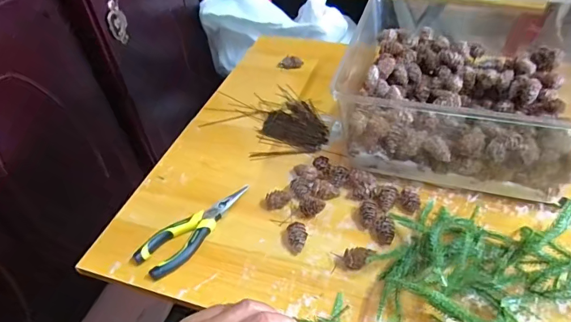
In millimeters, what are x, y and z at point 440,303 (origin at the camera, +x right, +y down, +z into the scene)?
(143, 132, 379)

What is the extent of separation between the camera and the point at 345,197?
0.538 meters

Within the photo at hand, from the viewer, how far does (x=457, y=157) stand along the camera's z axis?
497mm

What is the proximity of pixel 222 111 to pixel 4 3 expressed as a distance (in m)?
0.378

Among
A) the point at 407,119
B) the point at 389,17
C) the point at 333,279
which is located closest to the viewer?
the point at 333,279

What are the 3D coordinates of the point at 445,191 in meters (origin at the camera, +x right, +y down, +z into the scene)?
(0.205, 0.040, 0.526)

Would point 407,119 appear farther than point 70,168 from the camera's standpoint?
No

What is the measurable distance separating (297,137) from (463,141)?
0.232 metres

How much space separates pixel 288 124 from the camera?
639 millimetres

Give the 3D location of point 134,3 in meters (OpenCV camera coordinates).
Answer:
(-0.319, -0.333, 0.868)

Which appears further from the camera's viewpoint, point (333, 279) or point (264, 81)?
point (264, 81)

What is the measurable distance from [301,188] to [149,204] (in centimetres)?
20.0

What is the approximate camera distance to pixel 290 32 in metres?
0.979

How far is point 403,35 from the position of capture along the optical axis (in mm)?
643

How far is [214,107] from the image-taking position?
2.278 ft

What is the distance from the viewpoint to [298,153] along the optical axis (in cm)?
59.7

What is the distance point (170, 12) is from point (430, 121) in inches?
28.37

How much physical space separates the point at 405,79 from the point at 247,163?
0.268 metres

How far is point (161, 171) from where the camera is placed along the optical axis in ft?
1.952

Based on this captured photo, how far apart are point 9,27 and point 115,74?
0.221 metres

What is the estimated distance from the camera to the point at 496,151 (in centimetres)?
45.7

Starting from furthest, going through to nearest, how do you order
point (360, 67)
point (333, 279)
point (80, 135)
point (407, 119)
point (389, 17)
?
point (80, 135), point (389, 17), point (360, 67), point (407, 119), point (333, 279)

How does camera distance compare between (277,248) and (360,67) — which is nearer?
(277,248)
